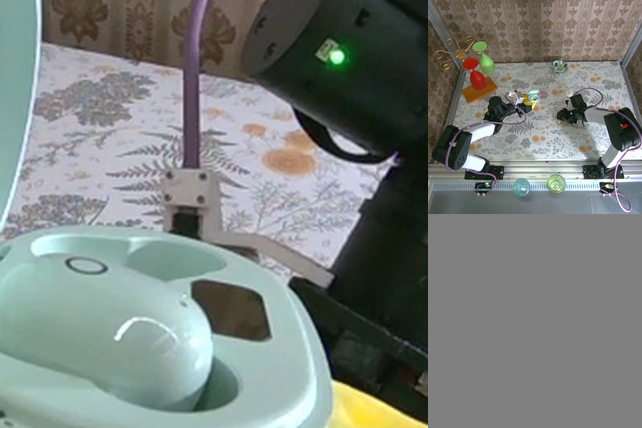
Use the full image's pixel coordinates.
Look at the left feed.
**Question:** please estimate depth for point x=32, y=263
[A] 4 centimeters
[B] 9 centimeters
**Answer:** B

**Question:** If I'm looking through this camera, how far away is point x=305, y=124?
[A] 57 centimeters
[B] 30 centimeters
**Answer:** B

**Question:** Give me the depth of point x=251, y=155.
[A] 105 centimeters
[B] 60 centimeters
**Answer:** B

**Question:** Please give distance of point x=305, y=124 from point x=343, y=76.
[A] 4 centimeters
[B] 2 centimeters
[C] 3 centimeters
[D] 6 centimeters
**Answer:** A

